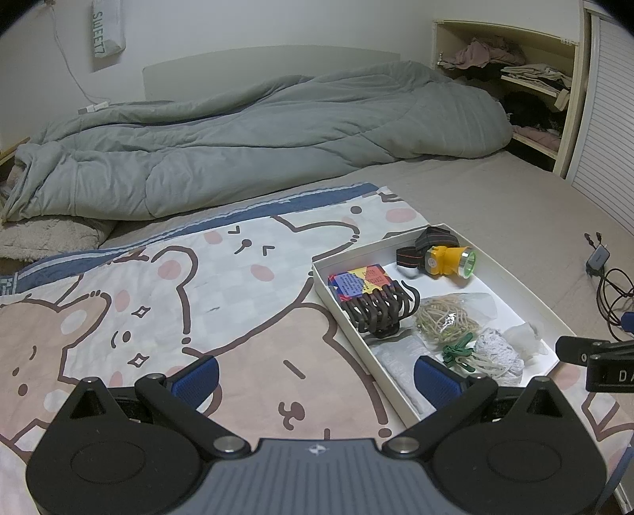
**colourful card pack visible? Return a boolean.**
true

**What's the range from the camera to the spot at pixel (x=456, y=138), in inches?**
34.5 inches

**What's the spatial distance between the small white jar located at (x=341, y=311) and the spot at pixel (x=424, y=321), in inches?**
no small white jar in view

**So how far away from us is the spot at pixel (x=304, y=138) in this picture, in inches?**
28.7 inches

